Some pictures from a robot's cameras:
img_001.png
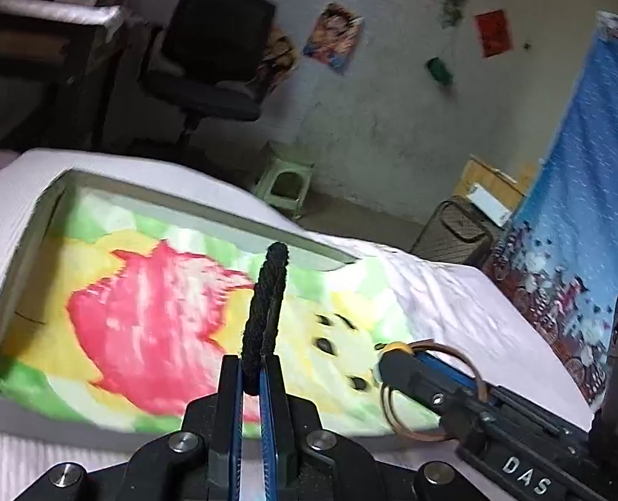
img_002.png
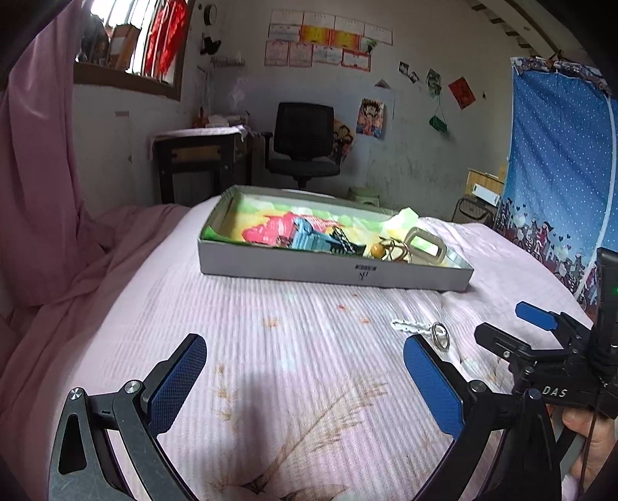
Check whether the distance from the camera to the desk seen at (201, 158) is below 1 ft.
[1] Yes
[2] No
[2]
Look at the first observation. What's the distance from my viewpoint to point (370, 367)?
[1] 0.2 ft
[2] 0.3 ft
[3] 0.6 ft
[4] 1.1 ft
[4]
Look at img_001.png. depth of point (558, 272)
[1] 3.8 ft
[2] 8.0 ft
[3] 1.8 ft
[1]
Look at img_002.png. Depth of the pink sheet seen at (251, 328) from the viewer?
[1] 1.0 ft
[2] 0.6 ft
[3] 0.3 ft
[2]
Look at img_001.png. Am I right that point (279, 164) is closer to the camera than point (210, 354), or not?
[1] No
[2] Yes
[1]
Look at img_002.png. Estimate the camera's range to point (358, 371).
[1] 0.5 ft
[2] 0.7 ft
[1]
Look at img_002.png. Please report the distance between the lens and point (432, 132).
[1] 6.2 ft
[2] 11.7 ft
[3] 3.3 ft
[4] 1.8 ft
[1]
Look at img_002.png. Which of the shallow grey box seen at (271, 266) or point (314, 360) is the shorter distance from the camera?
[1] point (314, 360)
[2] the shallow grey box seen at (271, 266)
[1]
